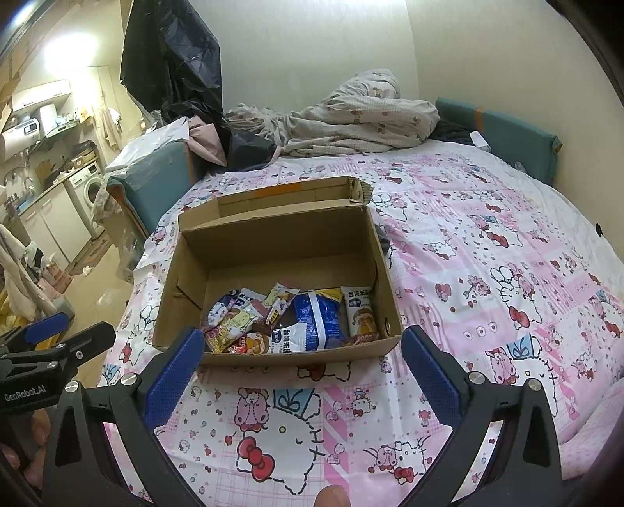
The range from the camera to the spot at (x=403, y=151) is 89.8 cm.
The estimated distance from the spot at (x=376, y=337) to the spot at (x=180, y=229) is 32.5 cm.
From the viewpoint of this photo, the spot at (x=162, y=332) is 25.6 cm away.
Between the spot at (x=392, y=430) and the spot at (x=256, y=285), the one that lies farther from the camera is the spot at (x=256, y=285).
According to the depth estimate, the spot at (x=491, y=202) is 48.9 cm from the camera.
